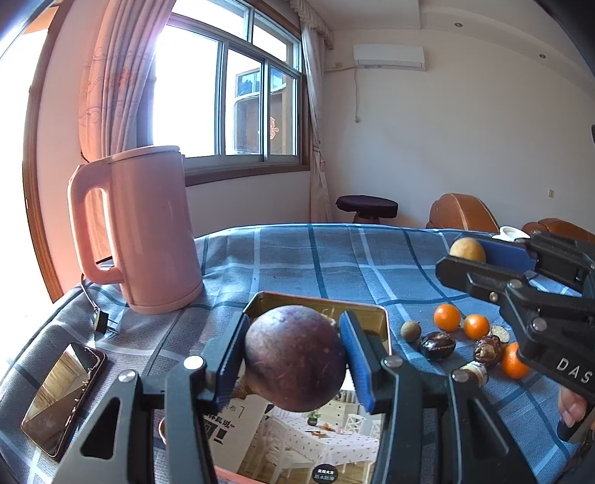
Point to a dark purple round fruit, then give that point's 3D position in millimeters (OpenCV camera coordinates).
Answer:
(296, 357), at (0, 43, 80)

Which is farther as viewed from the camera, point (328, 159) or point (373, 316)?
point (328, 159)

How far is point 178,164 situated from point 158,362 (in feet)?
0.83

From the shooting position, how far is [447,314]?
0.25m

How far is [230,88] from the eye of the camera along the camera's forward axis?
1336 millimetres

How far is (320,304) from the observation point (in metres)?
0.25

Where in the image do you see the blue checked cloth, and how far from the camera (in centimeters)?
(319,260), 41.1 centimeters

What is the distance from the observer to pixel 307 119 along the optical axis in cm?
219.4

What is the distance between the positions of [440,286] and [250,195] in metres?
1.45

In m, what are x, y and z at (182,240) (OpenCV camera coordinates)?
(-0.166, -0.004, 0.311)

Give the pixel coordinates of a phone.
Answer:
(64,393)

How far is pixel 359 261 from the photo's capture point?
16.39 inches

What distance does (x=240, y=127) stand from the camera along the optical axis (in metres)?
1.55

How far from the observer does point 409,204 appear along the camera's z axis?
7.602ft

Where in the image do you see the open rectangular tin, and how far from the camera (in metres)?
(323, 301), 0.250 metres

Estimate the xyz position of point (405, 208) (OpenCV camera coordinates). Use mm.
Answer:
(1169, -375, 2347)

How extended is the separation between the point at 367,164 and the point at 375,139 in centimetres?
29.3

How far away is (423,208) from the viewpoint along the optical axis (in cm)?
225.8

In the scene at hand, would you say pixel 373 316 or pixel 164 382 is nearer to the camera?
pixel 164 382

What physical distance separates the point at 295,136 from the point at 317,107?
0.38 metres

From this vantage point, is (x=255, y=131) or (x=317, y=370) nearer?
(x=317, y=370)

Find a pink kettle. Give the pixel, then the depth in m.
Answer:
(147, 229), 0.261 m
